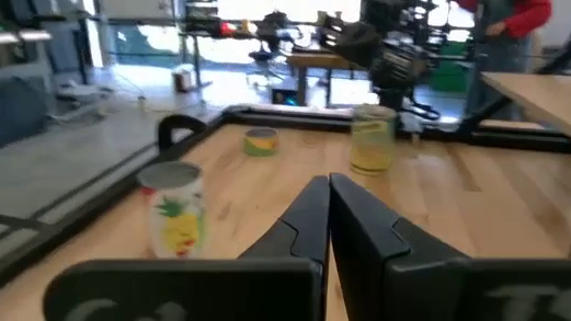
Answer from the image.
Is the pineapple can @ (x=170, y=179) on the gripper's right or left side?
Left.
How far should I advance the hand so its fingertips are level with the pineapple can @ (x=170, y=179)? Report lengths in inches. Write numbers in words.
Nine inches.
